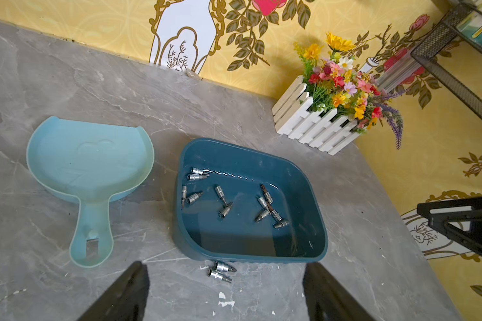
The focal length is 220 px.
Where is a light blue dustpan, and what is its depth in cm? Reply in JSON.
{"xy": [90, 161], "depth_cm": 30.3}
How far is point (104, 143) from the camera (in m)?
0.33
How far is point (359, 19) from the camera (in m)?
0.55
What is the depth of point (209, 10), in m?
0.46
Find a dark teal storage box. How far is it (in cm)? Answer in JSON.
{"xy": [233, 238], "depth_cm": 33.8}
